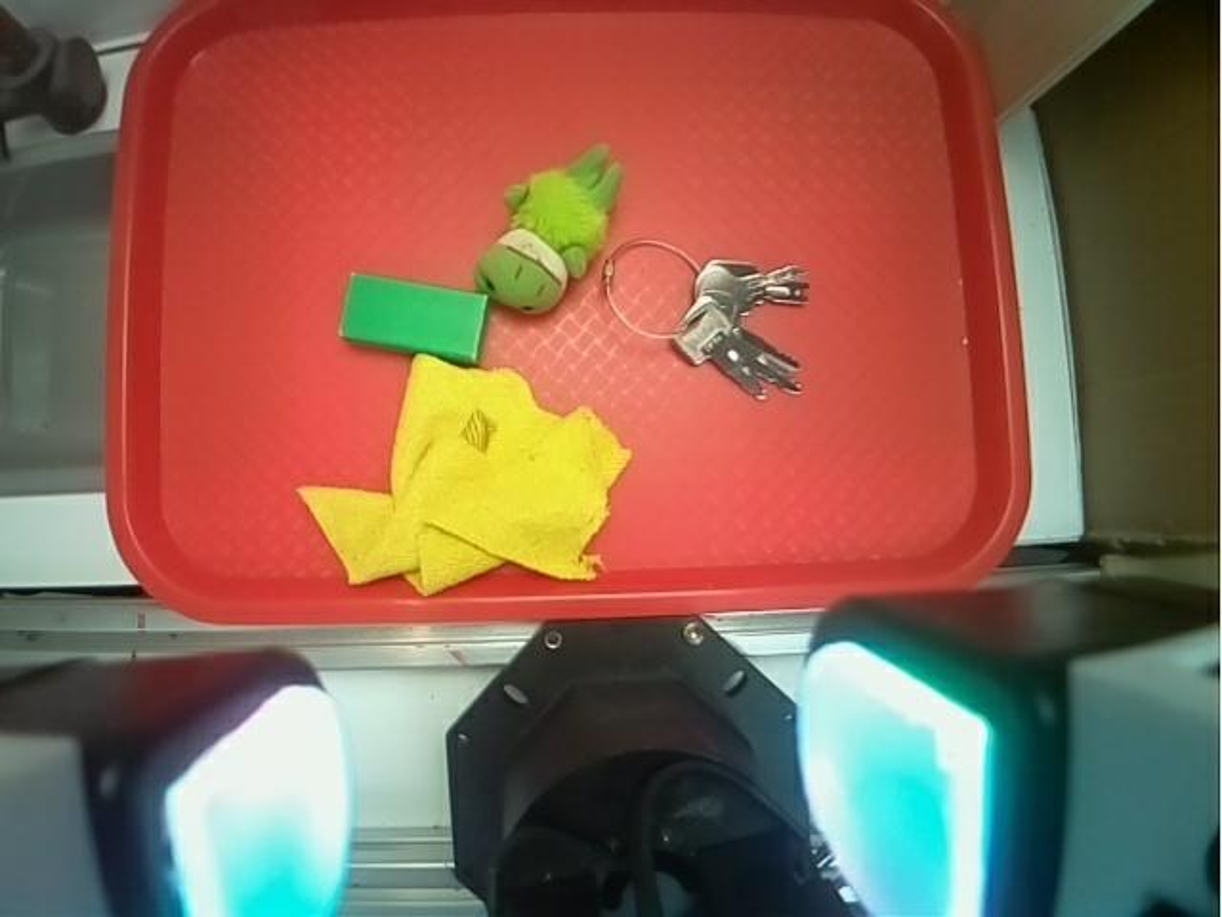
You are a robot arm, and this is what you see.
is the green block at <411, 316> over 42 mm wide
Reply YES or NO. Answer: NO
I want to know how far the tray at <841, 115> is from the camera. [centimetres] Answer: 29.0 cm or so.
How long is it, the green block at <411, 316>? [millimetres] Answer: I make the green block at <411, 316> about 63 mm.
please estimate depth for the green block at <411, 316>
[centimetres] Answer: 26.5 cm, roughly.
